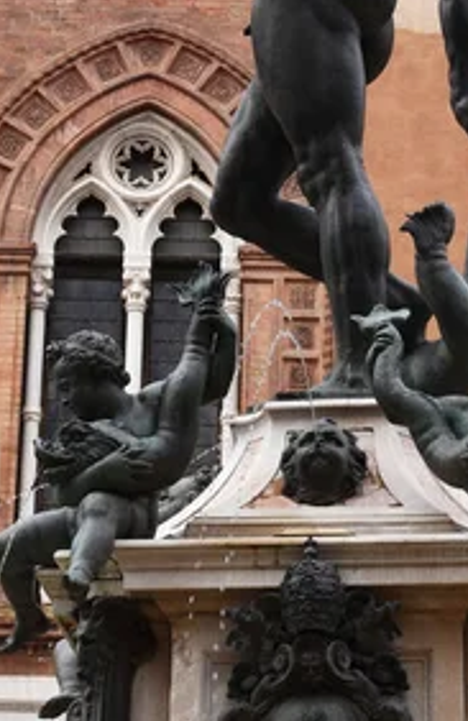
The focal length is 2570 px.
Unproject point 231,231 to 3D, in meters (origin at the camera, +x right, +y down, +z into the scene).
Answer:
(-0.01, -0.39, 7.83)

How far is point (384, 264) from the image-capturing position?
24.5 ft

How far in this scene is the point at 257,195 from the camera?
773cm

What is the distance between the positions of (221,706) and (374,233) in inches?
65.8

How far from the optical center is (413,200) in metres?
19.3

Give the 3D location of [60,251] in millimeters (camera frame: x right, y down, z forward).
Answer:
(-1324, -828, 19577)

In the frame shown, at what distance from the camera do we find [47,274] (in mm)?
19430

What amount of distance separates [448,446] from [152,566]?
2.62 feet

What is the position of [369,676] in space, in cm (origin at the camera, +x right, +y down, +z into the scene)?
(33, 76, 623)

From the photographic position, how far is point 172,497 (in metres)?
7.28

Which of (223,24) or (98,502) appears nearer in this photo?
(98,502)

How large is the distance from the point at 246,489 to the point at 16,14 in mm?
13624

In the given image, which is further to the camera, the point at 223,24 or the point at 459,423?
the point at 223,24

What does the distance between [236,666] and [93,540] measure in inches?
18.5

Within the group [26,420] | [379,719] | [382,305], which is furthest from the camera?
[26,420]

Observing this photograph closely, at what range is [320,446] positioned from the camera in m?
6.70

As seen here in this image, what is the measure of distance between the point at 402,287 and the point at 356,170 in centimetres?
41

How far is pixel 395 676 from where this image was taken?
6.24 meters

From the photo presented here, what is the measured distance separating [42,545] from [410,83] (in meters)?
13.4

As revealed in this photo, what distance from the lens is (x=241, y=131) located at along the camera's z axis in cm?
778

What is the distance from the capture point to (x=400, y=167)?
19.5m

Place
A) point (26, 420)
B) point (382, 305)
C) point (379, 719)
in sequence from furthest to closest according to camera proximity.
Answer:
point (26, 420) > point (382, 305) > point (379, 719)
